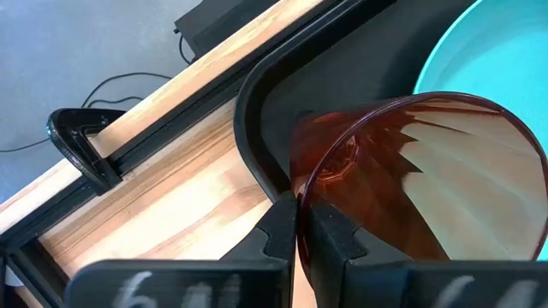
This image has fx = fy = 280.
**Question:** Depth to point 44,216, please.
A. 17.9 inches
B. 9.9 inches
C. 58.0 inches
D. 32.2 inches
**Answer:** B

**Question:** How distant is point 402,55 from point 381,70?
A. 0.4 inches
B. 0.9 inches
**Answer:** B

**Question:** Can you tell how far point 521,58 is from the camera?
A. 5.6 inches
B. 3.4 inches
C. 9.3 inches
**Answer:** C

**Question:** Tell me the distance from the viewpoint to point 381,70.
A. 9.7 inches
B. 19.4 inches
**Answer:** A

**Question:** How far is point 401,29 from where the picture was taken?
A. 6.5 inches
B. 9.5 inches
**Answer:** B

